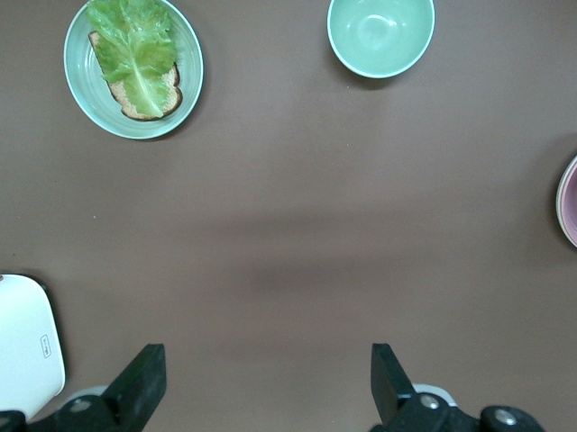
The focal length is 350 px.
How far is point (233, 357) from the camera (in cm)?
60.2
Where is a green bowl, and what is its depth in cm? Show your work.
Position in the image: (380, 34)
Edge pixels: (329, 39), (430, 39)
Size in the image = 430 - 329 = 101 px
Real size ≈ 13.2 cm
Depth = focal length * real size / size in the image = 350 * 13.2 / 101 = 45.7 cm
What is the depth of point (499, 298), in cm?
56.0
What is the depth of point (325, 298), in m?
0.572
